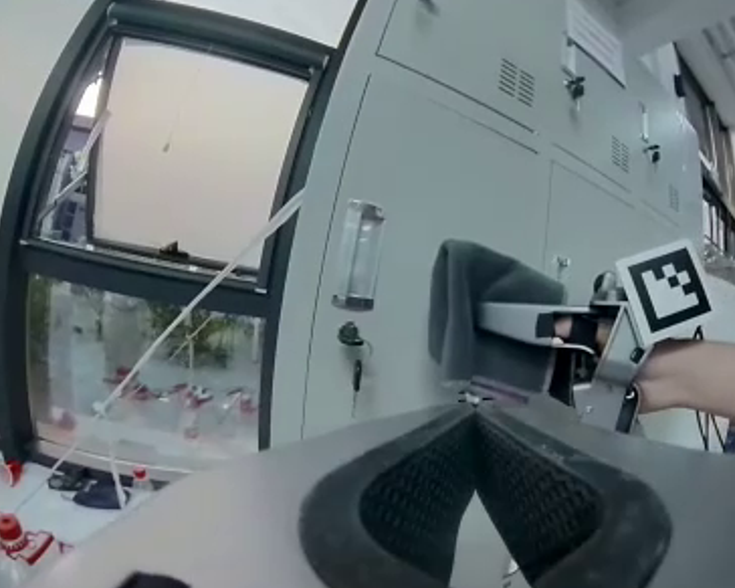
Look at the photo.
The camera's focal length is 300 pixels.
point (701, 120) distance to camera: 83.7 inches
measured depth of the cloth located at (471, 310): 10.0 inches
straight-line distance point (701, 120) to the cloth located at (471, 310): 210.2 inches
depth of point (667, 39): 29.3 inches
